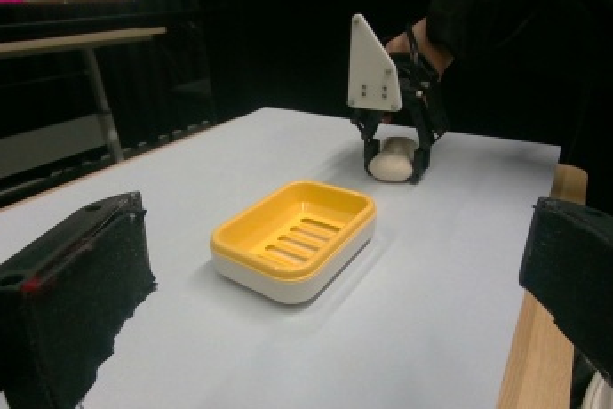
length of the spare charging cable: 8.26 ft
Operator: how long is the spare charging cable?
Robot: 8.26 ft
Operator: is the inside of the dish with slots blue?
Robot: no, it's yellow
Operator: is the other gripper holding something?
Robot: yes, it's holding a pale, rounded object.
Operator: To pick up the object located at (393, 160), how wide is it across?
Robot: Around 0.046 meters across.
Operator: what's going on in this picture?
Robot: a yellow and white slotted dish sits on a pale tabletop while a black gripper behind it holds a pale, rounded object.
